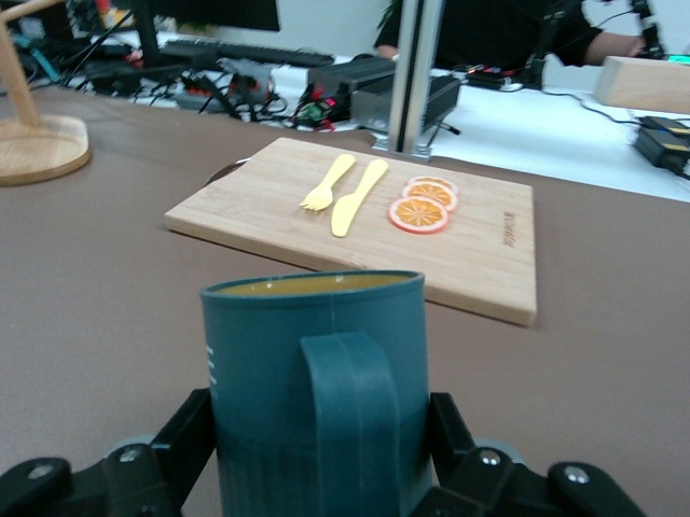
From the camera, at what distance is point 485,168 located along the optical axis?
569 millimetres

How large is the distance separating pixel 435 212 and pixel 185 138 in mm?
385

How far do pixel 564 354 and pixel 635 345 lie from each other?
61 mm

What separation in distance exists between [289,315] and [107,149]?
0.545 metres

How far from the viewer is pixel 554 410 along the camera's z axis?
255mm

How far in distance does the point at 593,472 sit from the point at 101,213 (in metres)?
0.441

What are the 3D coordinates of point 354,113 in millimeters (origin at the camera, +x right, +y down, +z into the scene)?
(10, -249, 693)

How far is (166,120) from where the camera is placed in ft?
2.130

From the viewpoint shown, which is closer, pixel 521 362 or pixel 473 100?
pixel 521 362

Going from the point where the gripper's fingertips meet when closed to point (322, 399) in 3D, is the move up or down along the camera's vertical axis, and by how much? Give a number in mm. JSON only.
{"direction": "up", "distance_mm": 29}

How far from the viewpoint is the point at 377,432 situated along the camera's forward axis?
4.19 inches

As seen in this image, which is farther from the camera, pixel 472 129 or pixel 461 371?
pixel 472 129

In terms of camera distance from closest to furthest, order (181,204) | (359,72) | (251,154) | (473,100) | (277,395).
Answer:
(277,395) < (181,204) < (251,154) < (359,72) < (473,100)

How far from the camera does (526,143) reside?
2.282 ft

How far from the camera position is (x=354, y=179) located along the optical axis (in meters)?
0.464

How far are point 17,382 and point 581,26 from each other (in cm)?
167.8

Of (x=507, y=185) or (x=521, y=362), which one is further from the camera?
(x=507, y=185)

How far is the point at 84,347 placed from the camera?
271 mm

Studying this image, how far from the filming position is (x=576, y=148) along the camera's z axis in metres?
0.697

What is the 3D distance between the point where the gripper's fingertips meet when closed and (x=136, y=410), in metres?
0.133

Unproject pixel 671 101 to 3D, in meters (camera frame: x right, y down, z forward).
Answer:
(0.726, -0.364, 0.933)

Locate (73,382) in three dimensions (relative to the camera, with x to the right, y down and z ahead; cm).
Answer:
(-16.4, 7.2, 24.8)

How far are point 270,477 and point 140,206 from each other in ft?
1.244

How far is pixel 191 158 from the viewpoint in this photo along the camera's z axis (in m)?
0.529

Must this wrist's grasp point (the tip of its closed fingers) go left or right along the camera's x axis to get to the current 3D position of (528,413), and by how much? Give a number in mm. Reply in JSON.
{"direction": "right", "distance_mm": 120}

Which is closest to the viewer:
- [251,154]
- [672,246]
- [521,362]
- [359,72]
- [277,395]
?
[277,395]

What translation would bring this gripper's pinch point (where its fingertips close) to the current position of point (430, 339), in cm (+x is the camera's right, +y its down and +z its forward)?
(6.9, -0.8, 13.3)
